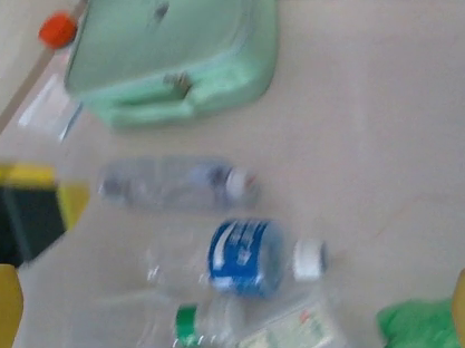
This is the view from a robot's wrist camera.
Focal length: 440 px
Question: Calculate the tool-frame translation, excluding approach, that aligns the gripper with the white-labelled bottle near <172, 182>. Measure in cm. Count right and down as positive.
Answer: [-6.3, 17.2]

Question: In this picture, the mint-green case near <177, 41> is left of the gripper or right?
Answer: left

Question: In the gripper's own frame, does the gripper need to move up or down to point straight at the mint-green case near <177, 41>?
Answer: down

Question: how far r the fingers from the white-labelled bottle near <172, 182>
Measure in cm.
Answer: 35.3

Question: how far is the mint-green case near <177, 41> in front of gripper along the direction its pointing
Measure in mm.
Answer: 411

